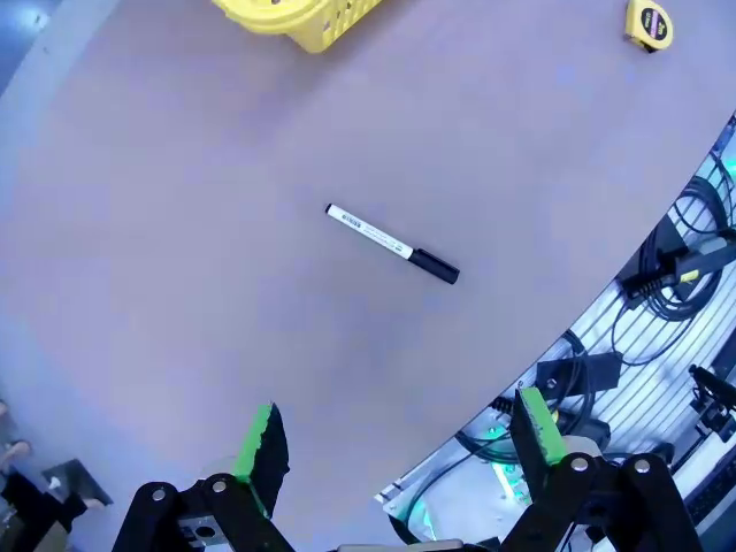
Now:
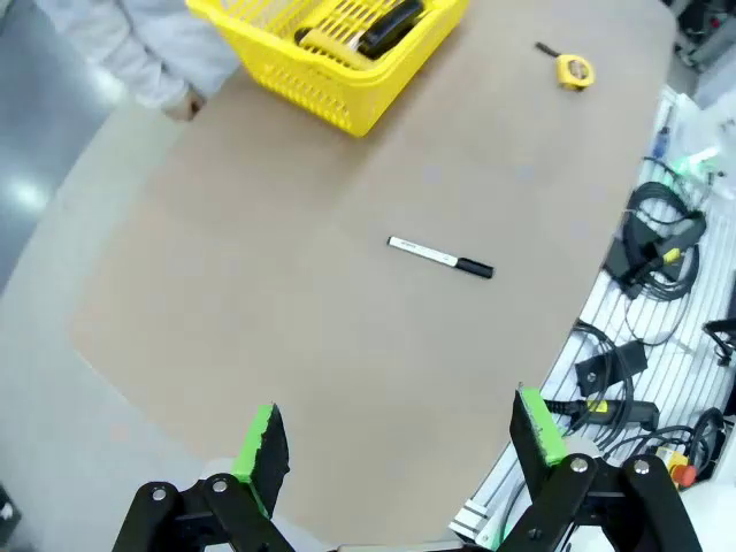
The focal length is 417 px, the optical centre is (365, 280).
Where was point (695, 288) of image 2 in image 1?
[699, 315]
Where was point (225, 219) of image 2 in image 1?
[132, 149]
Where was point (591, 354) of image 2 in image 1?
[558, 357]
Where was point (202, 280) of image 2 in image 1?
[104, 223]
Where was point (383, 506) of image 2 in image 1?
[280, 490]
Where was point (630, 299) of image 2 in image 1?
[626, 309]
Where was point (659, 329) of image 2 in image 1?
[644, 348]
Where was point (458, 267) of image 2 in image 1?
[412, 261]
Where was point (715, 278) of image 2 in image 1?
[725, 310]
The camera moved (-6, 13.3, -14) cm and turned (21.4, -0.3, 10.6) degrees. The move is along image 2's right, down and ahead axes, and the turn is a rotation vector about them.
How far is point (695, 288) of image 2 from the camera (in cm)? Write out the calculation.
Match in image 1: (699, 315)
Lens distortion: too large to triangulate
Estimated depth: about 65.9 cm
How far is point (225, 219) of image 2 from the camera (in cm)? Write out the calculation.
Match in image 1: (132, 149)
Lens distortion: too large to triangulate
Estimated depth: about 51.8 cm
